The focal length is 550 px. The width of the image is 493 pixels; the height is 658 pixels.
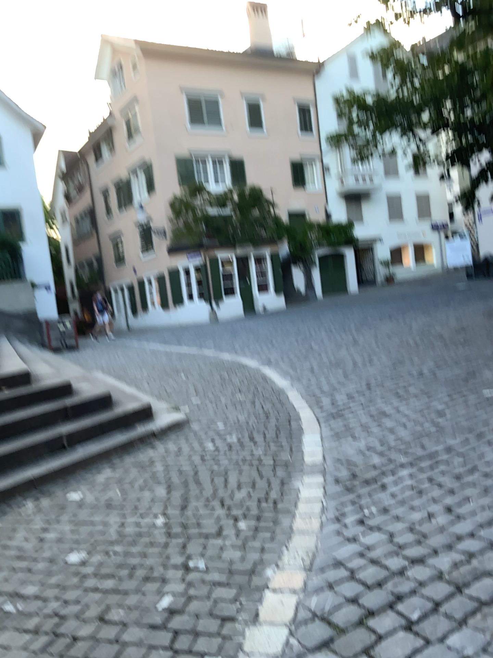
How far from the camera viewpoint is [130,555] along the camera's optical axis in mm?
2707

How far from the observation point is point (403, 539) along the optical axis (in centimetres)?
258

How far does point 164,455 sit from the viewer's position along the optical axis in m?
4.25

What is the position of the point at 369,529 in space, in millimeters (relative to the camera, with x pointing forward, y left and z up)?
(2725, -617, -1029)

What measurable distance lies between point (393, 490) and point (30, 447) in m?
2.71

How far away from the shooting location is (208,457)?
409 cm

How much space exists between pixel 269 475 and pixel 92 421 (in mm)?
1940

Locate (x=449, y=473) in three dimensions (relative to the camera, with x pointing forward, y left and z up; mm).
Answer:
(3299, -1226, -907)

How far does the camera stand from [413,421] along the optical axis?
447cm

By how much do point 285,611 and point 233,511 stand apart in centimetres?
99

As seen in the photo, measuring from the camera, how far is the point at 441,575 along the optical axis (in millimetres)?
2238

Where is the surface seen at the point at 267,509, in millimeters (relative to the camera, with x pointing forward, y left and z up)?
(3105, -123, -1057)

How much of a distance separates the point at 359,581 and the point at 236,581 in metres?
0.53

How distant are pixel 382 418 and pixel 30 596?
3083 millimetres

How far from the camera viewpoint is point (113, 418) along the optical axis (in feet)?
16.2

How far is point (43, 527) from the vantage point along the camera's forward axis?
3.15m

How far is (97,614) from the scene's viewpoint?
2.24 metres
